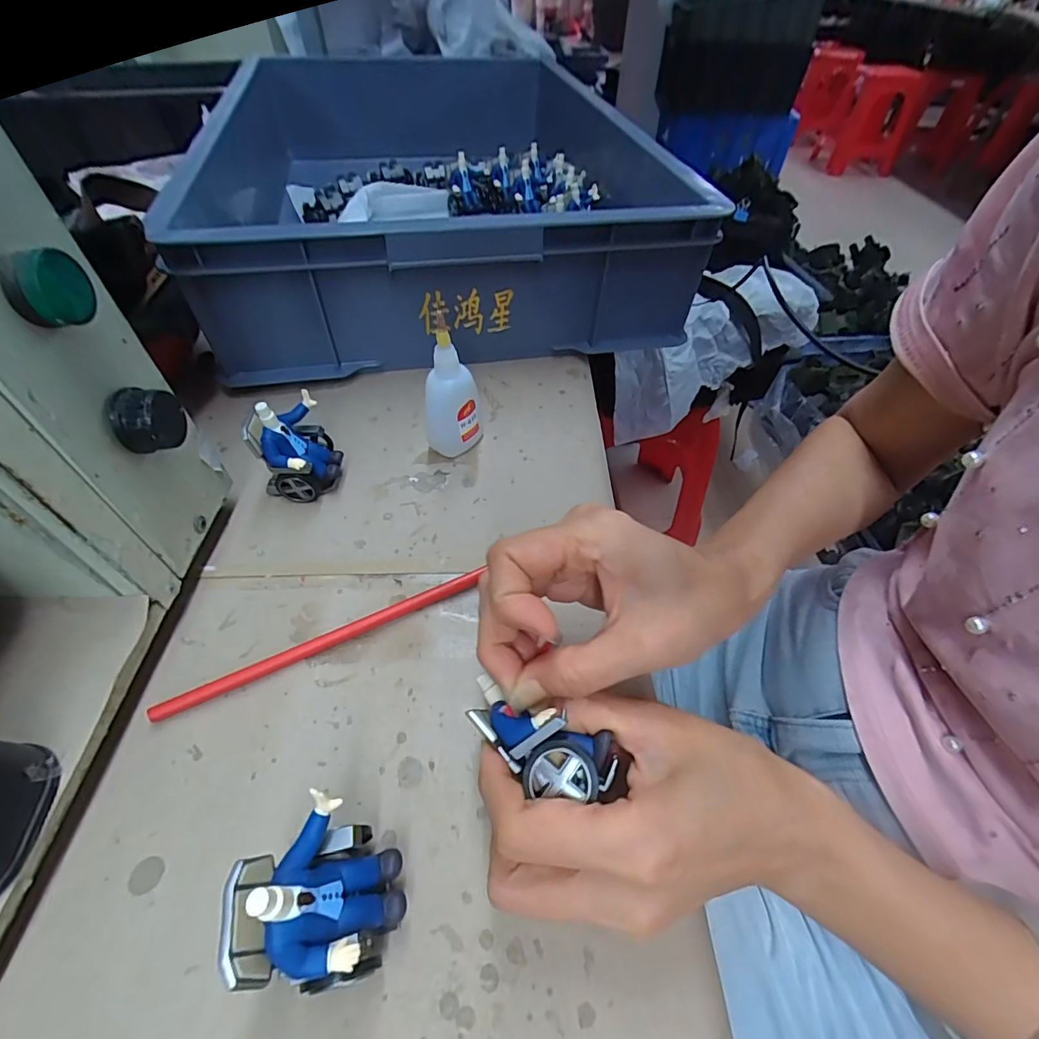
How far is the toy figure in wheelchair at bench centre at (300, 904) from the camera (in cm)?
18.0
